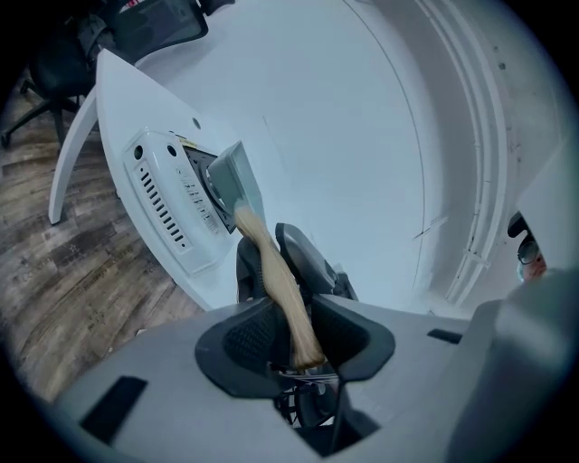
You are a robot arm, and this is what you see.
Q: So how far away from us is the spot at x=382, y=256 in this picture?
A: 109.2 centimeters.
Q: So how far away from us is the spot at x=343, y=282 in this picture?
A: 16.6 centimeters.
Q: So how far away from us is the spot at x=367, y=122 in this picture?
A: 68.3 centimeters.
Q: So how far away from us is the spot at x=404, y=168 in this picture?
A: 82.9 centimeters.
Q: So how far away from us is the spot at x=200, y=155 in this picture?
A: 28.5 centimeters.
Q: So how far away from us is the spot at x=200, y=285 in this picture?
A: 23.8 centimeters.
